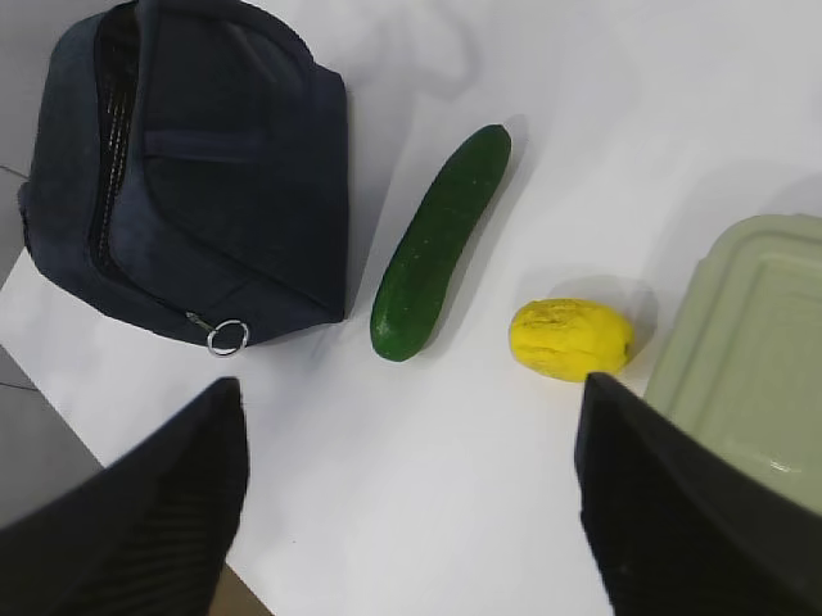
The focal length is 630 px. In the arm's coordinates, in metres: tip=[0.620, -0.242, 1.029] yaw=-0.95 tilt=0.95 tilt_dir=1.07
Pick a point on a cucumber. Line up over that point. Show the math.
Cucumber: pixel (439, 239)
Where the gripper would land: (662, 495)
Gap right in the image ~ -0.107 m
Gap up in the image ~ 0.164 m
Image right, in the arm's axes = (cos(yaw), sin(yaw)) = (cos(-0.95), sin(-0.95)) = (0.582, -0.813)
Image up, in the arm's axes = (-sin(yaw), cos(yaw)) = (0.813, 0.582)
Move = gap right * image right + gap up * image up = -0.107 * (0.582, -0.813) + 0.164 * (0.813, 0.582) = (0.071, 0.182) m
New position = tip + move = (0.620, -0.242) + (0.071, 0.182) = (0.691, -0.060) m
Length of the move = sqrt(0.071**2 + 0.182**2) = 0.195 m
Lined up to begin with (within 0.02 m)? 0.195 >= 0.02, so no
